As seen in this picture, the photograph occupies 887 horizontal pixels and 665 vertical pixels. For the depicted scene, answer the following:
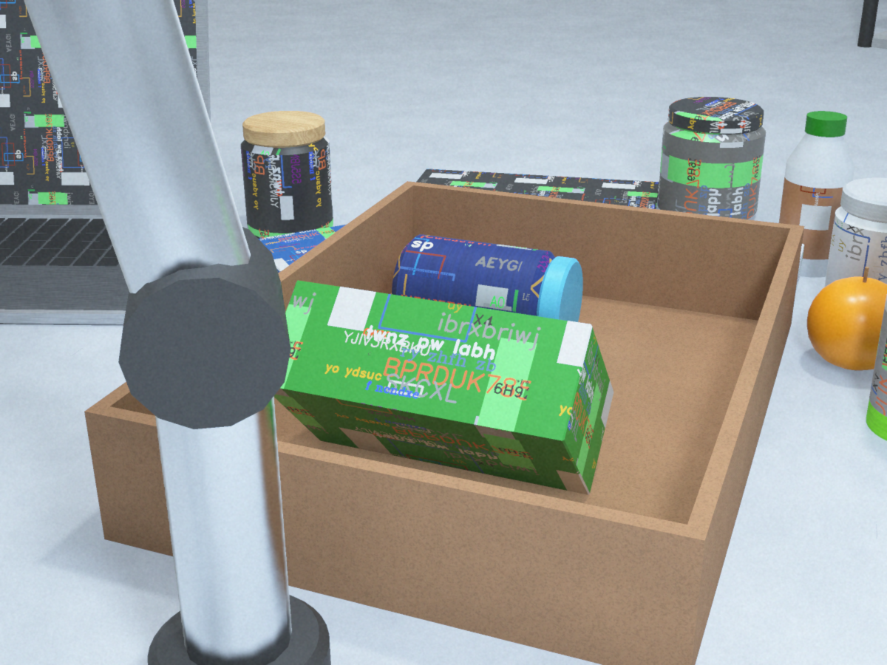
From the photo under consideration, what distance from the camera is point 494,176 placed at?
3.679 ft

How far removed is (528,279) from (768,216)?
0.392 meters

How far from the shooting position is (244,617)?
43.4 centimetres

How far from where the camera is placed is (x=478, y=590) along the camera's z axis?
0.508m

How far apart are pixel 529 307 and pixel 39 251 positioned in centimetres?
43.4

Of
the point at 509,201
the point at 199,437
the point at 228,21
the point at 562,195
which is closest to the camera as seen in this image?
the point at 199,437

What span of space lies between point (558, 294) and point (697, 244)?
5.58 inches

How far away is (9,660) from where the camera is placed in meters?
0.503

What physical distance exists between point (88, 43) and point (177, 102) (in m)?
0.032

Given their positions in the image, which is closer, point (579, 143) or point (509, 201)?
point (509, 201)

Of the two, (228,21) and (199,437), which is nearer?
(199,437)

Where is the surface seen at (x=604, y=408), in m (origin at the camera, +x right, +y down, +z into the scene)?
(0.087, 0.041, 0.618)

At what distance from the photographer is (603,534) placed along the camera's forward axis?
1.547 ft

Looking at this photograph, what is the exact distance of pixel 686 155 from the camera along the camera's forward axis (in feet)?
3.256

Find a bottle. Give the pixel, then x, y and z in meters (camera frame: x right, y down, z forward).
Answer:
[817,186], at (0.287, -0.112, 0.874)

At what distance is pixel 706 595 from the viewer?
0.498m

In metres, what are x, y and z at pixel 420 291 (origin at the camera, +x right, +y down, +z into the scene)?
(-0.015, -0.027, 0.762)

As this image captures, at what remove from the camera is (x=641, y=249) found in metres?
0.834
